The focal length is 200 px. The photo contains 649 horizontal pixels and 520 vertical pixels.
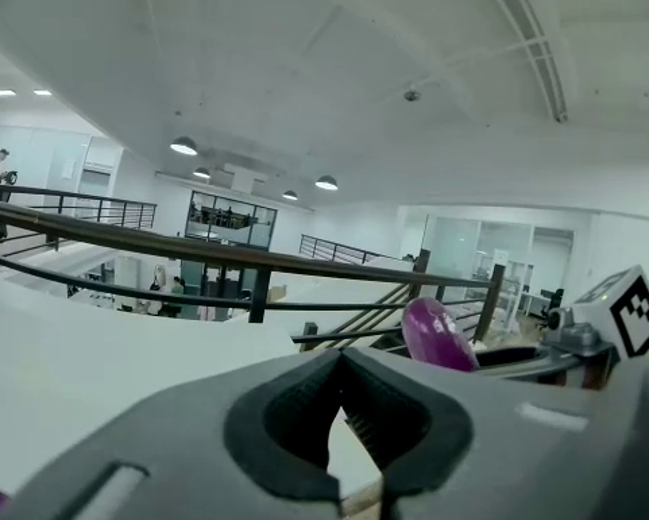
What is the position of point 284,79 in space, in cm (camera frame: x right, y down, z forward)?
(-67.9, -278.0, 249.7)

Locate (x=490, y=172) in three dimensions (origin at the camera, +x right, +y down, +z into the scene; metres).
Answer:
(2.542, -1.357, 2.406)

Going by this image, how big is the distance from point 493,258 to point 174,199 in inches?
334.41

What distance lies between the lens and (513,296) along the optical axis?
312.6cm

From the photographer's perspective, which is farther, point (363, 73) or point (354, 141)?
point (354, 141)

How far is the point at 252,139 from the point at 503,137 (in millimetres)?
5158

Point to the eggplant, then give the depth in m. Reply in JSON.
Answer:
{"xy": [436, 331], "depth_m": 0.142}

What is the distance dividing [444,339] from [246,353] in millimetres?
560

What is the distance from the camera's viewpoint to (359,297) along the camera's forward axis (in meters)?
2.869

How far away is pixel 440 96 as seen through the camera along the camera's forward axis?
2.148 meters

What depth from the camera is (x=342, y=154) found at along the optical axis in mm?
4595

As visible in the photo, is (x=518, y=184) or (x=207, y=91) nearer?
(x=518, y=184)

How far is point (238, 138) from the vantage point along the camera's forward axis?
438.0cm

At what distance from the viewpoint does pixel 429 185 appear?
10.658 ft

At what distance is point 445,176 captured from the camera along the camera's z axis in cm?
299.2

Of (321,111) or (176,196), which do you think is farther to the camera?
(176,196)

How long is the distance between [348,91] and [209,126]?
322.5 centimetres

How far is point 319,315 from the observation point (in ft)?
8.481
